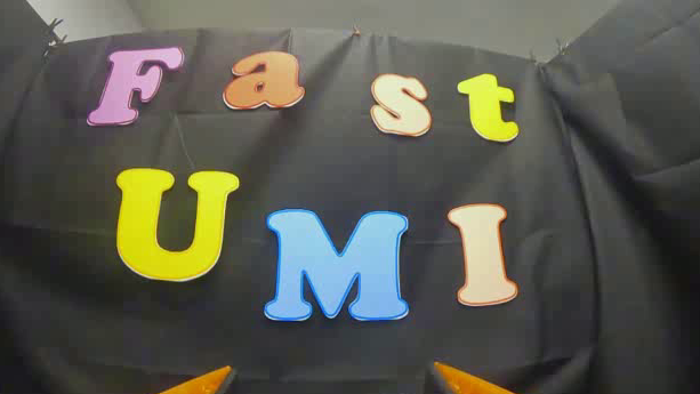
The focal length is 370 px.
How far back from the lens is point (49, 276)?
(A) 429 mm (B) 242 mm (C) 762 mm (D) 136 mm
(C)

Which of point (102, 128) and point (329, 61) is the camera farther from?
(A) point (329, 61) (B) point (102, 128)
(A)

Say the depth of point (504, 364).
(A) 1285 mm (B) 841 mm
(B)

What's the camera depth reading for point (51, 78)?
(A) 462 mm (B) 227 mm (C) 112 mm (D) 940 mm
(D)

